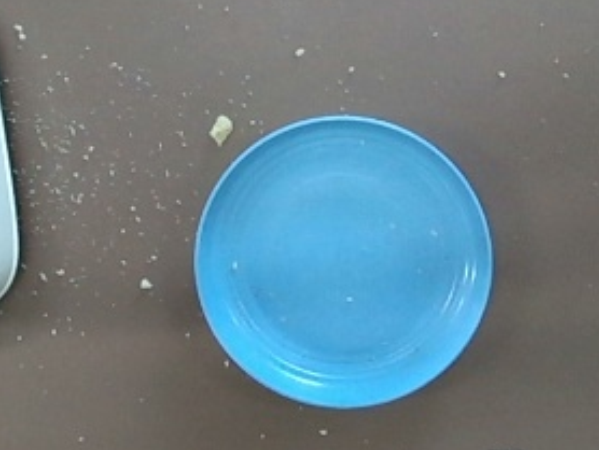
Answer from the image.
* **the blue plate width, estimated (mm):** 198
